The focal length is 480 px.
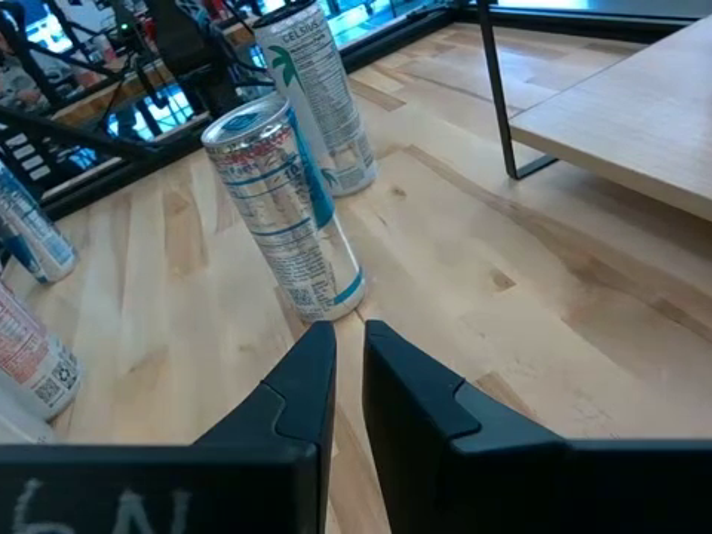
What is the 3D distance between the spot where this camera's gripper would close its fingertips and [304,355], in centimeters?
2.6

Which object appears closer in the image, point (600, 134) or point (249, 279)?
point (600, 134)

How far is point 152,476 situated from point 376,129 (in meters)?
0.489

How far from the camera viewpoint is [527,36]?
595mm

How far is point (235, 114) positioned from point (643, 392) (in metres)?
0.234

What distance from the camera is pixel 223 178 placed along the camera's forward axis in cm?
25.3

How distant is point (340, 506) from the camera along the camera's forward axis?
0.655ft

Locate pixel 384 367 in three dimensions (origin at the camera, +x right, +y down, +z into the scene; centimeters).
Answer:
(0.5, 1.7, 8.4)

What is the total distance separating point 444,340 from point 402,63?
0.506 m

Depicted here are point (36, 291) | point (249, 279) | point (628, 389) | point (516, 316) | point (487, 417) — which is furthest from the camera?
point (36, 291)

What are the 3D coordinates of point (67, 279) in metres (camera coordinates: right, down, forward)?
(-0.299, 0.013, 0.472)

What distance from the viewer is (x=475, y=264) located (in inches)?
11.40

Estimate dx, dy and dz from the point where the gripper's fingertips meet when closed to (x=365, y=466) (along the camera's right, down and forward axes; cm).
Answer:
(0.4, 6.8, 10.1)

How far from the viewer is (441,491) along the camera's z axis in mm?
62

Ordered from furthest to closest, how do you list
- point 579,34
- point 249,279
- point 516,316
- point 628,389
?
1. point 579,34
2. point 249,279
3. point 516,316
4. point 628,389

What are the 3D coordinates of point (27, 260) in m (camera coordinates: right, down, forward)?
(-0.351, -0.007, 0.482)

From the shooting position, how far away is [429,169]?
388 mm

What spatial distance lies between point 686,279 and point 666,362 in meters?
0.054

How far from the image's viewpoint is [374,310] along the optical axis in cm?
28.1

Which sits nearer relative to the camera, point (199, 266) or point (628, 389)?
point (628, 389)

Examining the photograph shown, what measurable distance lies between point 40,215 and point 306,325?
0.357m

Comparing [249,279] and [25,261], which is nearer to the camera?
[249,279]

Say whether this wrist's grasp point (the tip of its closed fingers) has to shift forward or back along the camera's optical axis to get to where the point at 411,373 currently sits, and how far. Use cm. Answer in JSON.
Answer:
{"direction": "back", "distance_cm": 3.0}

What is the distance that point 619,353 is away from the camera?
225 mm

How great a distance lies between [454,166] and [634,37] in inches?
10.75

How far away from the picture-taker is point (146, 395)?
292 mm

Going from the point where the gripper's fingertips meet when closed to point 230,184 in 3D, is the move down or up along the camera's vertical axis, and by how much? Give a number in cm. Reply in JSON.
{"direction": "up", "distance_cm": 6.2}
